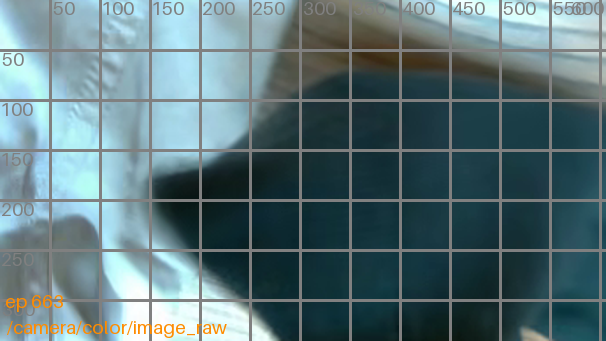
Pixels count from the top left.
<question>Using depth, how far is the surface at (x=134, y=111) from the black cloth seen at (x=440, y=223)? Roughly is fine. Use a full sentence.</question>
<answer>The segment joining the surface at (x=134, y=111) and the black cloth seen at (x=440, y=223) has a length of 10 cm.</answer>
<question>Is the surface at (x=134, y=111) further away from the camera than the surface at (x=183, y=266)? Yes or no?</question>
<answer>no</answer>
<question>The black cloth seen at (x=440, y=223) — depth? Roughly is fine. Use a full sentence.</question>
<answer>The camera is separated from the black cloth seen at (x=440, y=223) by 19 cm.</answer>
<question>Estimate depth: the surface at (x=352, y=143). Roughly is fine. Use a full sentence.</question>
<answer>In this image, the depth of the surface at (x=352, y=143) is roughly 19 cm.</answer>
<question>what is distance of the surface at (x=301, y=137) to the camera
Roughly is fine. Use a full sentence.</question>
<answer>Along the camera's viewing axis, the surface at (x=301, y=137) is 19 cm out.</answer>
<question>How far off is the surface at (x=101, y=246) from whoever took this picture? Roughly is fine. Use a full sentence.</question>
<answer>Judging by eye, the surface at (x=101, y=246) is 19 cm from the camera.</answer>
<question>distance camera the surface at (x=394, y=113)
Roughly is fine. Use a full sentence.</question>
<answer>The range from the camera to the surface at (x=394, y=113) is 19 cm.</answer>
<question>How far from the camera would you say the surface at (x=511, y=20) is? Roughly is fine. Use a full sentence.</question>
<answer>The surface at (x=511, y=20) has a depth from the camera of 18 cm.</answer>
